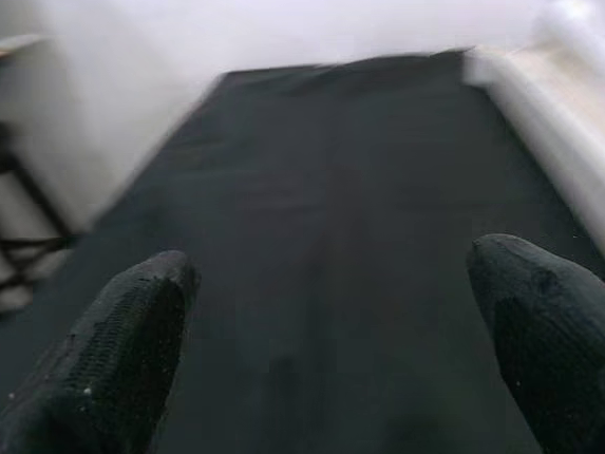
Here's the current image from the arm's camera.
By what amount is the spot at pixel (40,221) deeper than the spot at pixel (584,131)? Tell me briefly. 50.2 centimeters.
What's the depth of the spot at pixel (156,290) in this frame? Tell me briefly. Close to 7.9 centimeters.
What depth would a depth sensor at the camera report for the spot at pixel (186,292)? Tell me briefly. 9.2 centimeters.
Estimate the camera's range to the spot at pixel (157,371). Tell me briefly. Maybe 7.6 centimeters.
20 centimeters: is the spot at pixel (527,385) farther than that from the camera? (yes/no) No.
Depth estimate for the spot at pixel (124,442), please. Tell me briefly. 6.5 centimeters or so.
